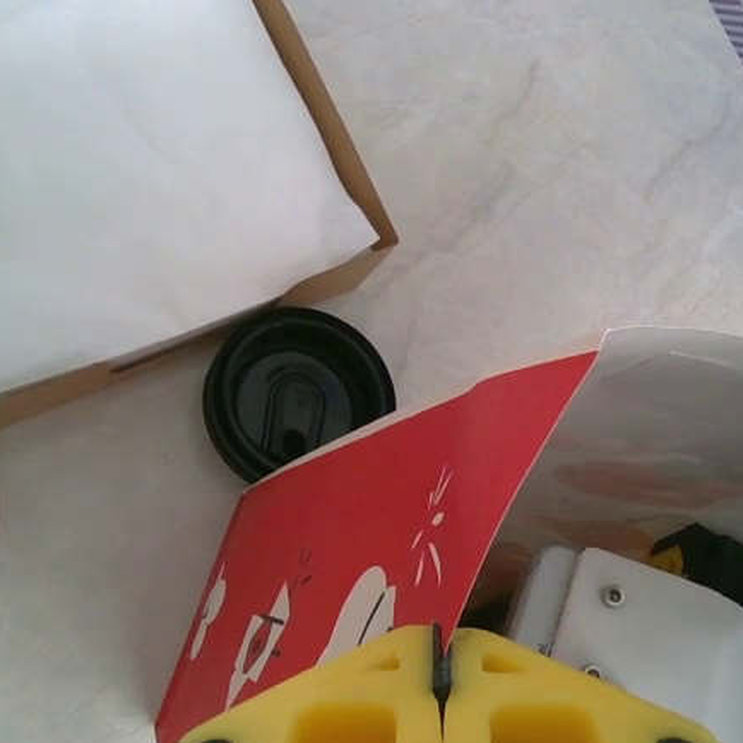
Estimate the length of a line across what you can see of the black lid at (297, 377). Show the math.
Physical size ≈ 8.5 cm
Endpoints: (205, 424), (367, 342)
Size in pixels = √((367 − 205)² + (424 − 342)²) = 182 px
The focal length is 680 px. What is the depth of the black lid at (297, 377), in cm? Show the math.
Distance = focal length × physical size / size in pixels = 680 × 8.5 / 182 = 31.8 cm
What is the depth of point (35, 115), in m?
0.279
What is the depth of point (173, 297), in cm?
28.9
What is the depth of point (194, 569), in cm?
30.7
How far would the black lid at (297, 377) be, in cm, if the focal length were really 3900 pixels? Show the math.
Distance = focal length × physical size / size in pixels = 3900 × 8.5 / 182 = 182.1 cm
